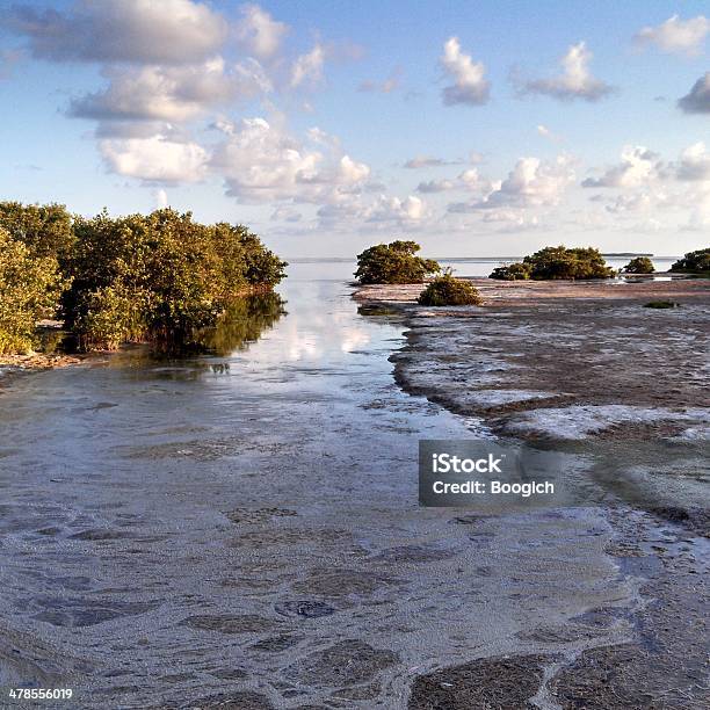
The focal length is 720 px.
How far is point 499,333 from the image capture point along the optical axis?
35.3 meters

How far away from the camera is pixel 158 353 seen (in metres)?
30.1

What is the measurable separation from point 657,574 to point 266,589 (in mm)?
4599

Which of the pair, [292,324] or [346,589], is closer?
[346,589]

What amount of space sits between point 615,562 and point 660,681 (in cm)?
266

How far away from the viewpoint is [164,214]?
40.6 meters

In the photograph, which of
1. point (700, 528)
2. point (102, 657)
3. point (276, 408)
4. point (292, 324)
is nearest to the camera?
point (102, 657)

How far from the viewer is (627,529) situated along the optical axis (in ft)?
32.5

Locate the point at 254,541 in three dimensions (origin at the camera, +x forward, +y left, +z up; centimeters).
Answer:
(968, 135, -250)

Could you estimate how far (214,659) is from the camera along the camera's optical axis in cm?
681

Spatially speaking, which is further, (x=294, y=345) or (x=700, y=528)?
(x=294, y=345)

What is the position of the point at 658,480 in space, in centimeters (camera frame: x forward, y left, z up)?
(1183, -498, -207)

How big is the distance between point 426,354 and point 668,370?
8992 mm

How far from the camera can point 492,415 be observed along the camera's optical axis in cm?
1697

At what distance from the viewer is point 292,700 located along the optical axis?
20.2 feet

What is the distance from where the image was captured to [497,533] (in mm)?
9984

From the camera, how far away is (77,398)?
65.6ft

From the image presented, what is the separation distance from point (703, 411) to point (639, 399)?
5.99ft

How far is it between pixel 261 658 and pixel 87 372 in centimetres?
1957

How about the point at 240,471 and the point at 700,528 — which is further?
the point at 240,471

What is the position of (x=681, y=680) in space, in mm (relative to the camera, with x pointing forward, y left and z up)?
(6320, -2866, -2856)

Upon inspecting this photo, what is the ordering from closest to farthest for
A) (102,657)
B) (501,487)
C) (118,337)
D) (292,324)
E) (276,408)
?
(102,657) → (501,487) → (276,408) → (118,337) → (292,324)

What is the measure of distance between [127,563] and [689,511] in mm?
7825
